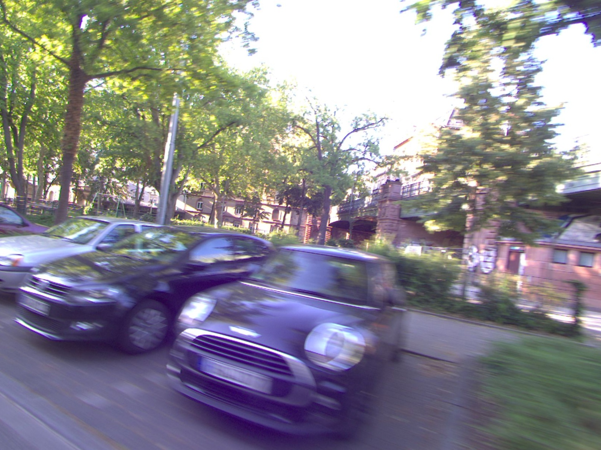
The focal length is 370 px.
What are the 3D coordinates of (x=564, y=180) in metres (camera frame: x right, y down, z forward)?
(6.13, -0.98, 8.90)

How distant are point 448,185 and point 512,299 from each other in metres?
3.44

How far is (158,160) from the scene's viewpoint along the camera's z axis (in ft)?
64.1

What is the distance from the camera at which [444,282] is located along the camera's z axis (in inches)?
429

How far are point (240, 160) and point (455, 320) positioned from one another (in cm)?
2629

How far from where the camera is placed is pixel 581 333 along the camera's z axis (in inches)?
349

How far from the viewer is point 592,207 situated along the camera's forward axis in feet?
64.2

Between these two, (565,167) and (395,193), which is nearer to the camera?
(565,167)

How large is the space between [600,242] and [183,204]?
198 feet

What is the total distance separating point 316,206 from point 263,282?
47.0 metres

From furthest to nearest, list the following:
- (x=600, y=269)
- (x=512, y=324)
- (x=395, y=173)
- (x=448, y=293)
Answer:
(x=395, y=173)
(x=600, y=269)
(x=448, y=293)
(x=512, y=324)

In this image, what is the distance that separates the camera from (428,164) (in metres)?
9.86

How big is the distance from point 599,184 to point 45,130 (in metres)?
29.1

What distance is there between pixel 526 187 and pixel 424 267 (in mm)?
3182

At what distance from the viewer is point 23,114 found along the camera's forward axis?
64.1ft

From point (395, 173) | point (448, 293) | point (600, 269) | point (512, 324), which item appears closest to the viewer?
point (512, 324)

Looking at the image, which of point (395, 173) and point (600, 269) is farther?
point (395, 173)

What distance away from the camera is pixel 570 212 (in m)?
19.3

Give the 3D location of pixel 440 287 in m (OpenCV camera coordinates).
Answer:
(4.00, 1.74, 10.72)

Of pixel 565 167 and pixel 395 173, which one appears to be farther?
pixel 395 173

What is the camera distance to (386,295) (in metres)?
3.69

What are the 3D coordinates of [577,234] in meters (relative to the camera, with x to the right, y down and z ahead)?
(13.92, 0.46, 19.13)

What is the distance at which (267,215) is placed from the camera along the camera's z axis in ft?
170
